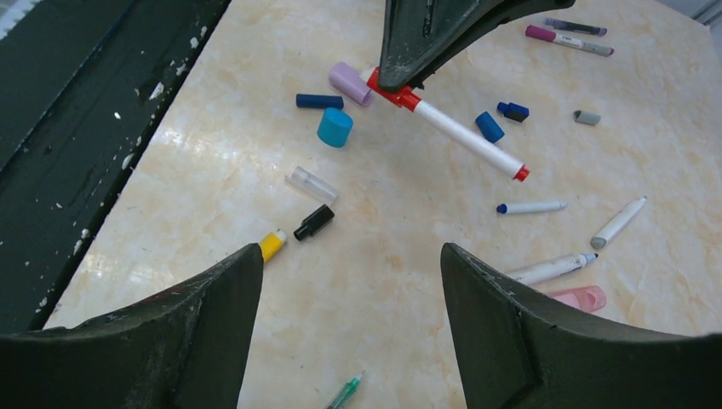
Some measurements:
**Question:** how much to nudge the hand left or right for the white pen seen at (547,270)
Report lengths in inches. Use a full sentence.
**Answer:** For the fingers to line up with the white pen seen at (547,270), the hand should shift 6.6 in right.

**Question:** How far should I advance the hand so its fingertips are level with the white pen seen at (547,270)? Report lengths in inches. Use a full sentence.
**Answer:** The fingertips would draw even with the white pen seen at (547,270) after a forward move of 3.3 in.

